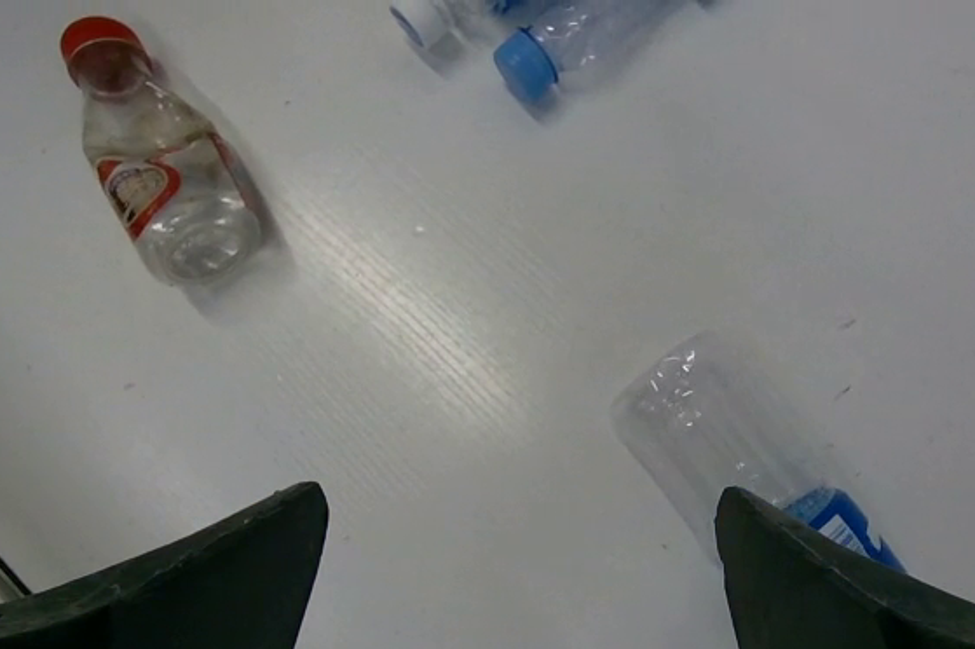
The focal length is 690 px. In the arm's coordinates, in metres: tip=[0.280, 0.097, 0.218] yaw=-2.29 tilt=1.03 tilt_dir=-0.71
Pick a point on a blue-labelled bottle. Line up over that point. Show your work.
Blue-labelled bottle: pixel (738, 444)
Spot straight below the gripper: (540, 513)
Gap right in the image ~ 0.102 m
Gap up in the image ~ 0.036 m
Image right, in the arm's axes = (cos(yaw), sin(yaw)) = (cos(-2.29), sin(-2.29)) = (-0.659, -0.752)
Image up, in the arm's axes = (-sin(yaw), cos(yaw)) = (0.752, -0.659)
Move = gap right * image right + gap up * image up = 0.102 * (-0.659, -0.752) + 0.036 * (0.752, -0.659) = (-0.040, -0.100) m
Goal = tip + move = (0.280, 0.097) + (-0.040, -0.100) = (0.240, -0.003) m
Length of the move = sqrt((-0.040)**2 + (-0.100)**2) = 0.108 m
Already lined up (within 0.02 m)? 0.108 >= 0.02, so no
